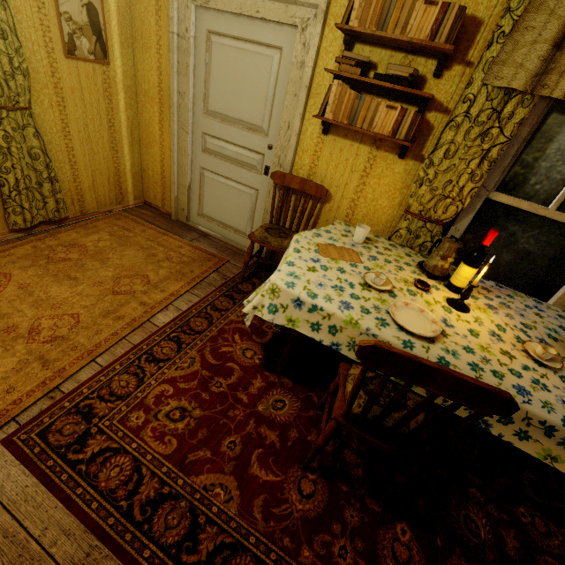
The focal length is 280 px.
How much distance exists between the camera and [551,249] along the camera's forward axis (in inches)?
85.7

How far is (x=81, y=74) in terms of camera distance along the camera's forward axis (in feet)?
8.83

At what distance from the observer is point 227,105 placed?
2846mm

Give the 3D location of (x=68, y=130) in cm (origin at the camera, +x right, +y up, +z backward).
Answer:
(-212, 150, -279)

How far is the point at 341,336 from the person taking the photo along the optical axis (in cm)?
158

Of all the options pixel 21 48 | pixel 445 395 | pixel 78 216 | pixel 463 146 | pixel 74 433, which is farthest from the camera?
pixel 78 216

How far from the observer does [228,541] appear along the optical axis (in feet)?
4.39

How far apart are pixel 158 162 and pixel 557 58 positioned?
366 cm

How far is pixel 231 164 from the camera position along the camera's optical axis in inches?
123

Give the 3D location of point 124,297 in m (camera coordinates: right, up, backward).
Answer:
(-1.37, -0.13, -2.44)

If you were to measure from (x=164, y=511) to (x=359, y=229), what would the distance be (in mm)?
2107

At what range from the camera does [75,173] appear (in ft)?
9.91

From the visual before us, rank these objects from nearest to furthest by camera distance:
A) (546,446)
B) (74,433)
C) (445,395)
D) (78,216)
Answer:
(445,395), (546,446), (74,433), (78,216)

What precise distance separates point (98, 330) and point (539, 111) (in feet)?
11.2

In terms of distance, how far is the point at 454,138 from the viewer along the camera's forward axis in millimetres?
1967

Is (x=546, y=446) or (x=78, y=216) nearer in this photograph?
(x=546, y=446)

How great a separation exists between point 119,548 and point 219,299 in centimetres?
176

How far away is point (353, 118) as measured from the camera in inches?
84.2

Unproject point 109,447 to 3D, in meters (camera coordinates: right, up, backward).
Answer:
(-0.95, -0.90, -1.54)

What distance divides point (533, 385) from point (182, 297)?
2.51 meters

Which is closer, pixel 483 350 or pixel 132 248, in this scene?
pixel 483 350

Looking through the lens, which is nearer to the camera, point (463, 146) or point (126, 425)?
point (126, 425)

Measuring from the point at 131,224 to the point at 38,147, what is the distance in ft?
3.55
